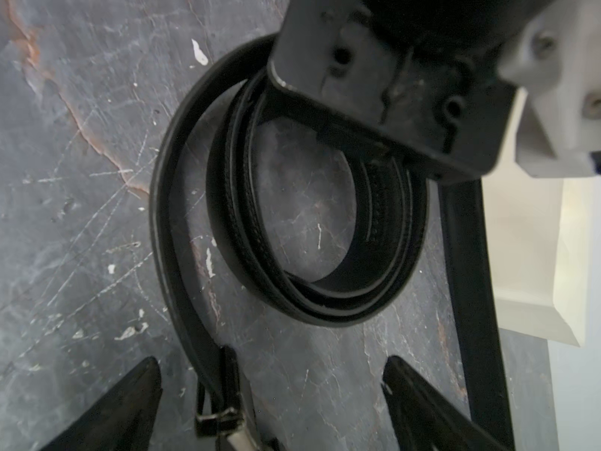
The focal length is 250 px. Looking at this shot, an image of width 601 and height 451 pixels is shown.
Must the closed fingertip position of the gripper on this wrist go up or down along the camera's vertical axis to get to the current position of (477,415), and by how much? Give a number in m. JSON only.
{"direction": "down", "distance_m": 0.068}

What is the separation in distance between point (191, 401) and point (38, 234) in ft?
0.318

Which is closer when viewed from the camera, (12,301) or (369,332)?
(12,301)

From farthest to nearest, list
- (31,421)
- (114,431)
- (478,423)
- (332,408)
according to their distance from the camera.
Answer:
(478,423)
(332,408)
(31,421)
(114,431)

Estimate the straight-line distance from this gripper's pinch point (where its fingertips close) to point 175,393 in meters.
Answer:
0.058

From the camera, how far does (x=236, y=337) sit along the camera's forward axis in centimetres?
13.7

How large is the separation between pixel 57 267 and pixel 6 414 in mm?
52

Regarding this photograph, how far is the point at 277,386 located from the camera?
139 millimetres

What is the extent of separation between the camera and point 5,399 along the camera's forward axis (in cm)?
8.4

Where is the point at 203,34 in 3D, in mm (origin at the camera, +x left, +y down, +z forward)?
(53, -96, 130)

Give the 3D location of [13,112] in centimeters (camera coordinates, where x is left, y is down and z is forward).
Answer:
(11.6, -4.3, 9.0)

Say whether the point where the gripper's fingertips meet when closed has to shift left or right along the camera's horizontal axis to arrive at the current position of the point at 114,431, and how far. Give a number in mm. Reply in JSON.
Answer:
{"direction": "left", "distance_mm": 40}

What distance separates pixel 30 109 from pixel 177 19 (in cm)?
7.9

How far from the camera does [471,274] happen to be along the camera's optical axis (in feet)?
0.616

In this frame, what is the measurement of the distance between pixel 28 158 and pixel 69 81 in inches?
1.43

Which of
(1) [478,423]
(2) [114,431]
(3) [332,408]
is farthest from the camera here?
(1) [478,423]

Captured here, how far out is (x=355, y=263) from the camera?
0.158m

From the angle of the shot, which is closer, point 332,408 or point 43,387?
point 43,387

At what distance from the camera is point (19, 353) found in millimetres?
88

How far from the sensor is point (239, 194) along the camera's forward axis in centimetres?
10.7

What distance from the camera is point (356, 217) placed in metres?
0.171

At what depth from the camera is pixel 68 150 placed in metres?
0.099

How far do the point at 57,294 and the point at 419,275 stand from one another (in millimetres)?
205

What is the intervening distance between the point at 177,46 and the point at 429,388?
17.2cm

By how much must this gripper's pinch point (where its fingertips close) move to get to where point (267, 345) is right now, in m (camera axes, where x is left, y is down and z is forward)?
(0.010, 0.013, 0.048)

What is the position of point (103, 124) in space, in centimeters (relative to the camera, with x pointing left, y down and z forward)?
(9.0, -4.3, 10.6)

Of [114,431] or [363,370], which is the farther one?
[363,370]
